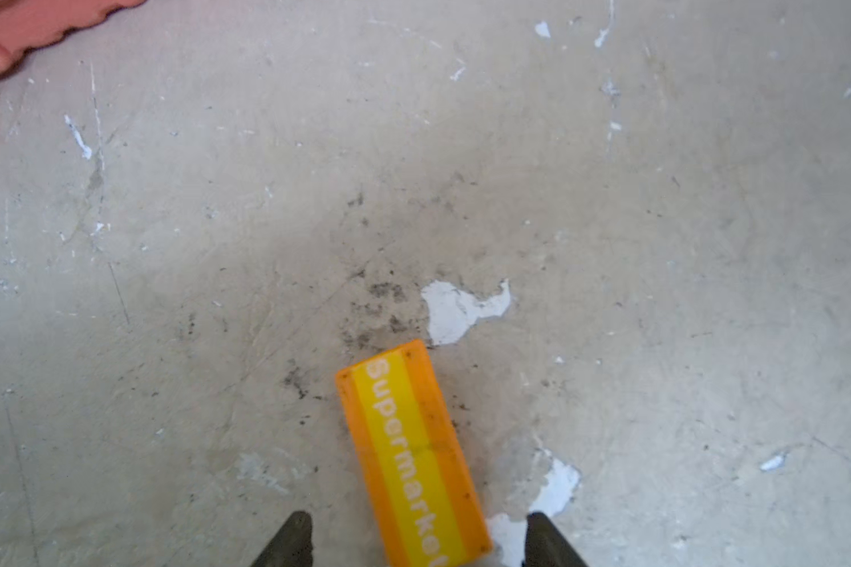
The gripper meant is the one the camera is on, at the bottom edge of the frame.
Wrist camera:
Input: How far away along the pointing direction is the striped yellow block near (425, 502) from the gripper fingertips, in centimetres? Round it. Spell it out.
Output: one centimetre
